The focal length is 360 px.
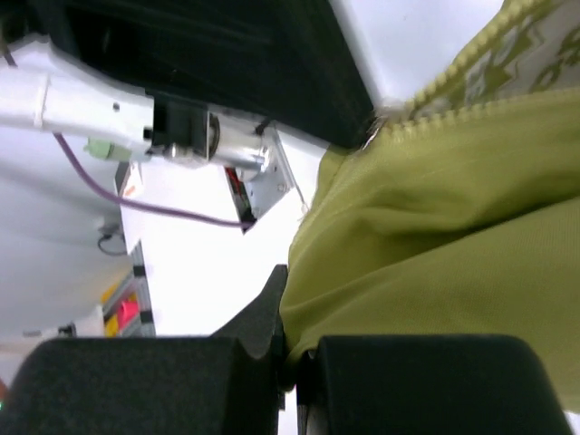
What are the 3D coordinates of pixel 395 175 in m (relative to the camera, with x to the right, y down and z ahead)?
(0.028, -0.013, 0.099)

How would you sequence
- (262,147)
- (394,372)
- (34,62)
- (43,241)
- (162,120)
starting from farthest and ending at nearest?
(43,241) > (34,62) > (262,147) > (162,120) > (394,372)

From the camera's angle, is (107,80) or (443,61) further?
(443,61)

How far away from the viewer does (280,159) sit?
18.88 inches

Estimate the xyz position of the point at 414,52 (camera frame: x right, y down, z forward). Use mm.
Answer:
(114, -164, 342)

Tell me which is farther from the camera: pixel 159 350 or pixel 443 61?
pixel 443 61

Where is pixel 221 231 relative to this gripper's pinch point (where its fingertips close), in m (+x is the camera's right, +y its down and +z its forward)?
(-0.119, -0.006, 0.432)

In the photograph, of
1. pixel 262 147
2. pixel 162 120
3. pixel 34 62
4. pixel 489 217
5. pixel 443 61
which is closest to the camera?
pixel 489 217

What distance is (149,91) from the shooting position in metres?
0.100

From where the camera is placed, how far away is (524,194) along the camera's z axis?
0.094m

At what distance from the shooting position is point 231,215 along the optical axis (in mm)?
560

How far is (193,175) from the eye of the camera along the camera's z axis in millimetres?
660

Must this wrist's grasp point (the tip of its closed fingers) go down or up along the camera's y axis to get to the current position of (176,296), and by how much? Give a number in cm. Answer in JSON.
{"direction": "down", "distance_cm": 12.4}

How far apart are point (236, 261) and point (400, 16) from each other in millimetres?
382

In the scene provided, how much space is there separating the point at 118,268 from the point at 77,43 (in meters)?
1.548

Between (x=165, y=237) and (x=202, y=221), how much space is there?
159mm

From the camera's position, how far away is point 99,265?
1.404 meters

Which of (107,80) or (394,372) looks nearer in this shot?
(394,372)

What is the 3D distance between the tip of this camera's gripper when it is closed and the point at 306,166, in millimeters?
315

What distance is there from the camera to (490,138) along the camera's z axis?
94mm

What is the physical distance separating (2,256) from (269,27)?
1.434m

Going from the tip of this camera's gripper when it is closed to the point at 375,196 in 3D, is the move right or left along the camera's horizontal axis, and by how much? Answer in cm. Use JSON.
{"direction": "right", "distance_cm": 2.6}

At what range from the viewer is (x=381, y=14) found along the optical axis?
14.66 inches

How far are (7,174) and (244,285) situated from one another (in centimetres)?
79.5

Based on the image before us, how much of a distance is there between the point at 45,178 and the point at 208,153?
2.535 ft

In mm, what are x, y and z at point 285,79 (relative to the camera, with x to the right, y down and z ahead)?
(-3, -37, 93)

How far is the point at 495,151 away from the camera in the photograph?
0.094m
